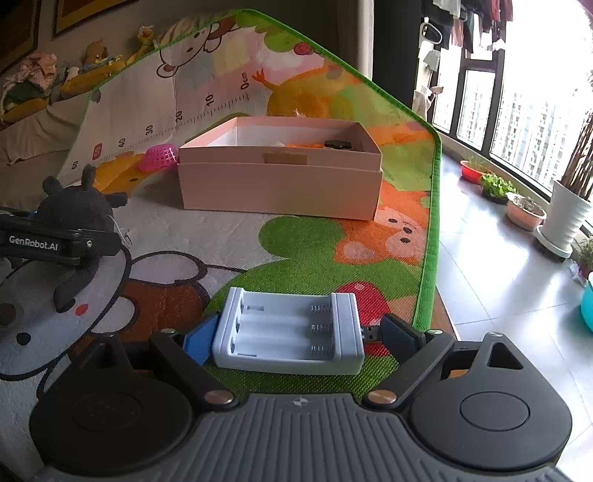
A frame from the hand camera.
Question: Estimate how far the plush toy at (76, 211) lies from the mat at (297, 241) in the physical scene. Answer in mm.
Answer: 185 millimeters

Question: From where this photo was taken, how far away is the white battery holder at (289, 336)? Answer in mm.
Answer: 125 millimeters

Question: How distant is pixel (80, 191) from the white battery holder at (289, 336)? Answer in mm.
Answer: 191 millimeters

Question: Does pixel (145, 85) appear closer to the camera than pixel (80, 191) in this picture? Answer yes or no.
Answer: no

